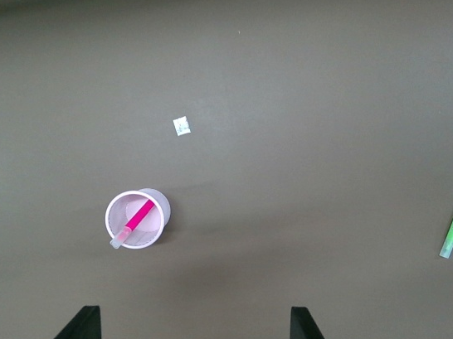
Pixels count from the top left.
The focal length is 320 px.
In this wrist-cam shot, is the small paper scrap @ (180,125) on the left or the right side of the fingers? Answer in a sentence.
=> To line up with the small paper scrap @ (180,125), the gripper must shift left.
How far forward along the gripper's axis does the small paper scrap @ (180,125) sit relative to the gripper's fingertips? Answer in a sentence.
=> Counting only the direction the gripper points, the small paper scrap @ (180,125) is ahead of the jaw tips by 417 mm.
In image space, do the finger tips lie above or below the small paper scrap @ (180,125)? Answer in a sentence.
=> The finger tips appear below the small paper scrap @ (180,125) in the photo.
